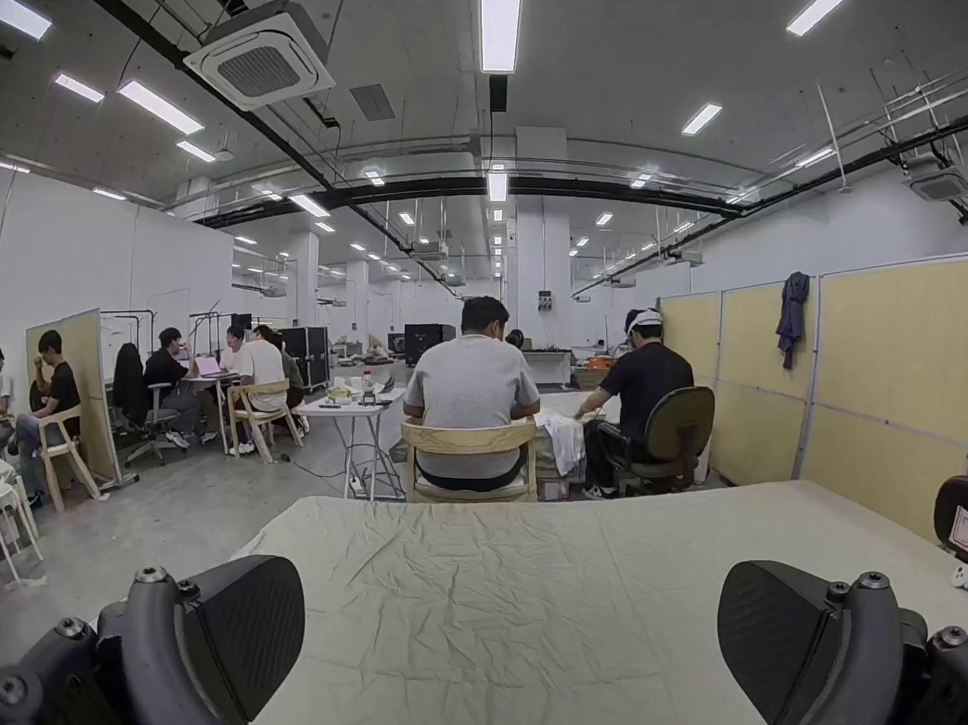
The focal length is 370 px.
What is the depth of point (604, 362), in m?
6.714
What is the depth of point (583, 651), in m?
0.550
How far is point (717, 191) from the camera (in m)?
6.591
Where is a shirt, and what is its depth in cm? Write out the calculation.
Pixel: (650, 371)
Opposite edges: (620, 411), (673, 351)
Size in the image = sqrt((673 - 620)^2 + (411 - 351)^2) = 80 px
Real size ≈ 41.6 cm
Distance = focal length * real size / size in the image = 370 * 41.6 / 80 = 192.4 cm
